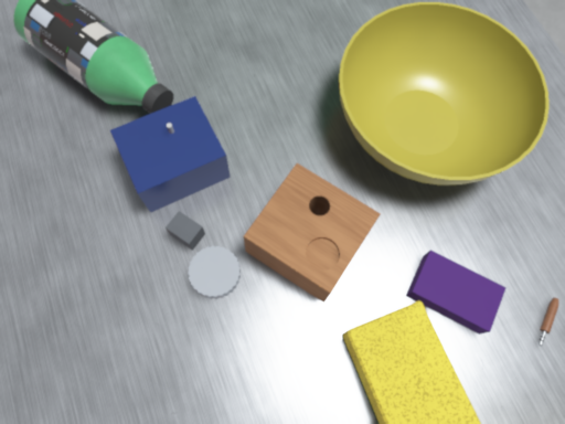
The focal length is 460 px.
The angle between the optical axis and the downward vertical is 20 degrees.
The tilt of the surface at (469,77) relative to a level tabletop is 44 degrees.
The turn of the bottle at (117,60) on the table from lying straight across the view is 38 degrees.
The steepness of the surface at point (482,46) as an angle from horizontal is 66 degrees.
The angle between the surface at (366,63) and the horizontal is 55 degrees.
